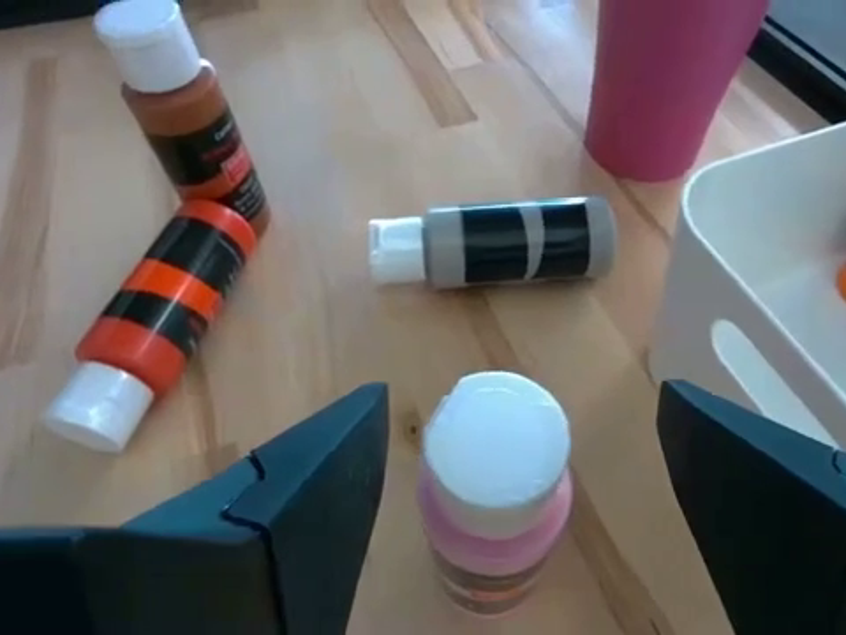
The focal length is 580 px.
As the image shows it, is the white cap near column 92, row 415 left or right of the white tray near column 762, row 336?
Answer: Left.
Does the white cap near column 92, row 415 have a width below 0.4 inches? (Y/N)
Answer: N.
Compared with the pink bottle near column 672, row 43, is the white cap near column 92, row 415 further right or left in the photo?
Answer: Left.
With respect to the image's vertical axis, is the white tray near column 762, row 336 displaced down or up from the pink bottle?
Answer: Down.
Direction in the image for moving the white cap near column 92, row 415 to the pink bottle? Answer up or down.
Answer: Up.
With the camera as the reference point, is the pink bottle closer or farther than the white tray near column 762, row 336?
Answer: Farther.
